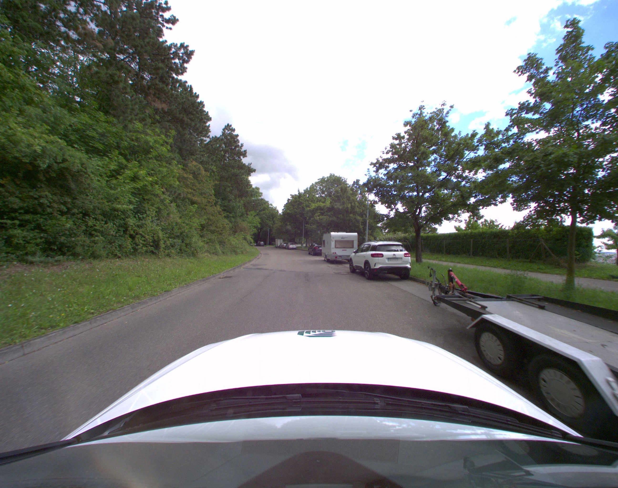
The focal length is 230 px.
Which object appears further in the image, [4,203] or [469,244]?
[469,244]

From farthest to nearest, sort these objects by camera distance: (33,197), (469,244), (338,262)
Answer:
1. (469,244)
2. (338,262)
3. (33,197)

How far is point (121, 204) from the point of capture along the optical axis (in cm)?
803

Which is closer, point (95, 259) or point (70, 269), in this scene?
point (70, 269)

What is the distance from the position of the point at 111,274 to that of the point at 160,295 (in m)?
1.86

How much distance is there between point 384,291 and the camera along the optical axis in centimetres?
748

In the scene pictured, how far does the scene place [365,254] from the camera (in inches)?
415

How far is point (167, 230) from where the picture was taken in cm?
1059

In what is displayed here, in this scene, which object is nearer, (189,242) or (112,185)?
(112,185)

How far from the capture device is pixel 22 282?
4.91 m

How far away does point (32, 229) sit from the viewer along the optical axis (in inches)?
231

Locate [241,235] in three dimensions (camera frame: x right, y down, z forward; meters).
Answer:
(-6.93, -0.69, 22.40)

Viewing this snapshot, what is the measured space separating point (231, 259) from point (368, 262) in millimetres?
10655

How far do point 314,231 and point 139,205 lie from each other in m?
34.0

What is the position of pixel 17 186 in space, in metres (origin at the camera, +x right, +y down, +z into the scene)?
(-7.04, -1.31, 5.50)

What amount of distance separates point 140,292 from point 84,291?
1.07m

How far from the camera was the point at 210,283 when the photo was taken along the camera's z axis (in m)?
9.02

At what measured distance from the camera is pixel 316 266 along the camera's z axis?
16.4 m

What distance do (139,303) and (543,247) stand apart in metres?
19.9

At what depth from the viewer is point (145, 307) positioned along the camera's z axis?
5791 millimetres

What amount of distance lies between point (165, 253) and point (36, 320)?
6937 mm

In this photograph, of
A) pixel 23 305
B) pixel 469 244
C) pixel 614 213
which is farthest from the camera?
pixel 469 244

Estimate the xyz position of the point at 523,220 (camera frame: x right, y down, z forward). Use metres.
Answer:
(7.74, -0.79, 8.49)
